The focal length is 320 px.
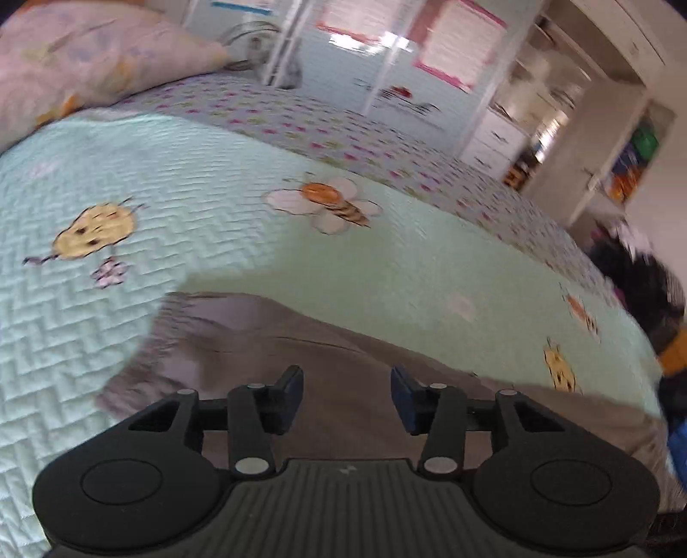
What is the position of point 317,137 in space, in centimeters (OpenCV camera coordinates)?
(-7.0, -37.2, 68.7)

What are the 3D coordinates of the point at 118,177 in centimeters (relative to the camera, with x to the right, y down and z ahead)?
(-28.2, -14.6, 29.9)

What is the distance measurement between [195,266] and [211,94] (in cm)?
75.0

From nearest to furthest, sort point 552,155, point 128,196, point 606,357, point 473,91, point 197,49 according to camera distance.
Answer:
point 128,196, point 606,357, point 197,49, point 473,91, point 552,155

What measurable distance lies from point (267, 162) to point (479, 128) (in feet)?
6.549

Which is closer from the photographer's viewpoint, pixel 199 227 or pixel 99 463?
pixel 99 463

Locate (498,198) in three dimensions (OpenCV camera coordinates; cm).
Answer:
(53.3, -34.6, 100.5)

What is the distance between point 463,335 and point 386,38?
79.92 inches

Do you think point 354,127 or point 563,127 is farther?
point 563,127

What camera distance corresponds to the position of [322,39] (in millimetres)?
1528

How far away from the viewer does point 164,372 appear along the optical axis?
0.602 ft

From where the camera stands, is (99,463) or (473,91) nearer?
(99,463)

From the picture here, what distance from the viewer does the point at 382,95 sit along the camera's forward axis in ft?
5.828

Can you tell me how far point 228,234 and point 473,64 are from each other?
2141mm

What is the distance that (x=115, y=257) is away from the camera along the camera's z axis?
8.91 inches

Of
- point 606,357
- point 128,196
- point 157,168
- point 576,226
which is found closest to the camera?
point 128,196

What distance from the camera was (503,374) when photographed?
31.7 cm

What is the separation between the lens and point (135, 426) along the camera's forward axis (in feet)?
0.225

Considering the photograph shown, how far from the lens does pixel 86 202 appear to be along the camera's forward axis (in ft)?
0.821

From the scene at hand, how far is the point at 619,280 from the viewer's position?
4.613 ft

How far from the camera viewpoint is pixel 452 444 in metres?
0.068

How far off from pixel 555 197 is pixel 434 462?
3.110 metres

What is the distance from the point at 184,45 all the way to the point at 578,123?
3166 millimetres
